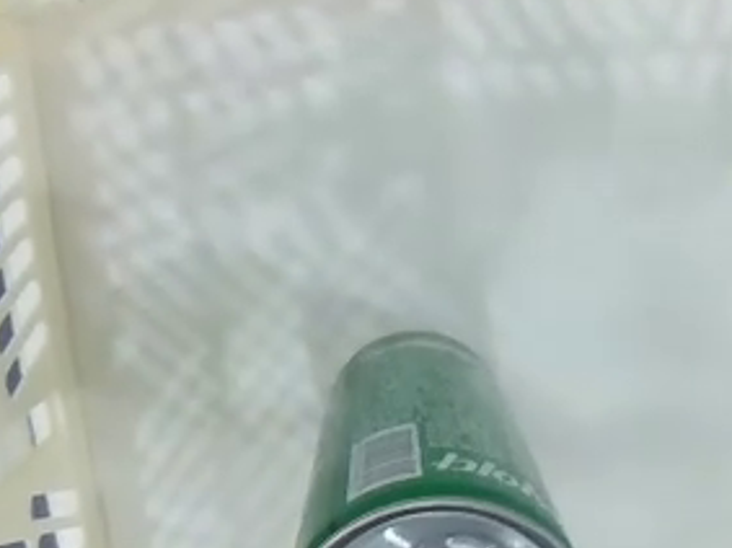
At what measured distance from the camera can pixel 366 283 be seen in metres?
0.26

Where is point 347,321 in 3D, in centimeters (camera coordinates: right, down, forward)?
(-0.5, 1.3, 26.6)

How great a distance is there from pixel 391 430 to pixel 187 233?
11.2cm

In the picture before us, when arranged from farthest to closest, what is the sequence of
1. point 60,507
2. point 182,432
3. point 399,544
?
point 182,432, point 60,507, point 399,544

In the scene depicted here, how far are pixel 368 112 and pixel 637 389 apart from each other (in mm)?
111

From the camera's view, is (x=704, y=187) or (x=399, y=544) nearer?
(x=399, y=544)

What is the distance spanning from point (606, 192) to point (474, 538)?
0.14m

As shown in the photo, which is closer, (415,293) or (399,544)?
(399,544)

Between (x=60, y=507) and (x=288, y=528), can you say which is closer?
(x=60, y=507)

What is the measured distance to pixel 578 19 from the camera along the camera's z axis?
0.25 meters

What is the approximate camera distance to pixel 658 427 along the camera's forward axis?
26.8 cm

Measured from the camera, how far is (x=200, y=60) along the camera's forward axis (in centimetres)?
25.6

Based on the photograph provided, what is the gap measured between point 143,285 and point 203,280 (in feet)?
0.06

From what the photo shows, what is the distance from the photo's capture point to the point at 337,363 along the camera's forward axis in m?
0.27

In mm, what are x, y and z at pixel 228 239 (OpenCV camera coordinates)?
(-38, -10, 264)

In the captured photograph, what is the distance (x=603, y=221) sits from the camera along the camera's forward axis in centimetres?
26.0

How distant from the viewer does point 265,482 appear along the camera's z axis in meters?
0.27

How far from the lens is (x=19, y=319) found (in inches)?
9.43

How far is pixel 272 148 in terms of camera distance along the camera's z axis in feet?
0.85

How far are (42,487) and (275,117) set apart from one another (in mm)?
120

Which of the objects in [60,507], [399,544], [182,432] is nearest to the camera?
[399,544]

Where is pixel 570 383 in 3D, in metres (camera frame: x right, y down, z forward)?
(0.059, 0.031, 0.267)

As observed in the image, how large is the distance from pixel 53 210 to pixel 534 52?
0.14 metres
